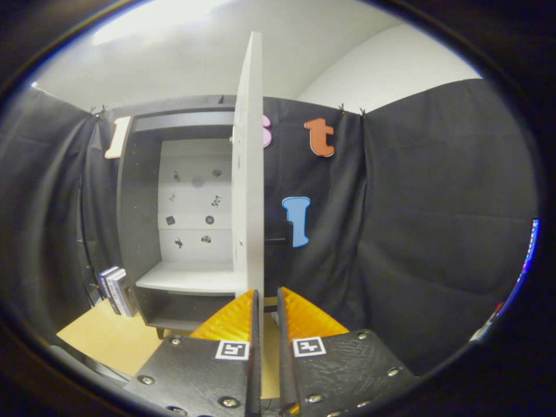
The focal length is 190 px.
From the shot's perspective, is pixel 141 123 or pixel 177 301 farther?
pixel 177 301

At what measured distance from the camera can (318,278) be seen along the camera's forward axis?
1.395ft

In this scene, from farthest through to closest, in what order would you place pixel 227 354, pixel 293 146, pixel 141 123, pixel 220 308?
pixel 293 146, pixel 220 308, pixel 141 123, pixel 227 354

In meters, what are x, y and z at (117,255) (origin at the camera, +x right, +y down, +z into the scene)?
(-0.351, 0.114, 0.293)

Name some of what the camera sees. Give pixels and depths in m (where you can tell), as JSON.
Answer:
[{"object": "cabinet door", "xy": [249, 168]}, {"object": "dark handle", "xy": [277, 237]}, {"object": "desk", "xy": [113, 339]}, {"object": "pale flat shelf", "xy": [189, 279], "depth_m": 0.211}]

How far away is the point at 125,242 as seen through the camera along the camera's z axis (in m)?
0.162

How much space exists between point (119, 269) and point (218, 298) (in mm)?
207

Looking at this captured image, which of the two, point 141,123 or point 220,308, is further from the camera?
point 220,308

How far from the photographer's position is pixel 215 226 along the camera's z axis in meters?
0.295

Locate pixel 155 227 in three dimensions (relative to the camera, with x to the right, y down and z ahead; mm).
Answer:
(-194, 34, 256)

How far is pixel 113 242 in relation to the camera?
0.291 metres

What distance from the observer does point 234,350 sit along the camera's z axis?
0.056 metres

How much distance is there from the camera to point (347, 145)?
401mm

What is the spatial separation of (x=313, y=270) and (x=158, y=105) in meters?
0.536

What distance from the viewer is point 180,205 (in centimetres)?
28.2

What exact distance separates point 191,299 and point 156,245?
0.122 metres

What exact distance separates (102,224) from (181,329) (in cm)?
31.4

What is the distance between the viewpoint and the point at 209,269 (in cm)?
25.5
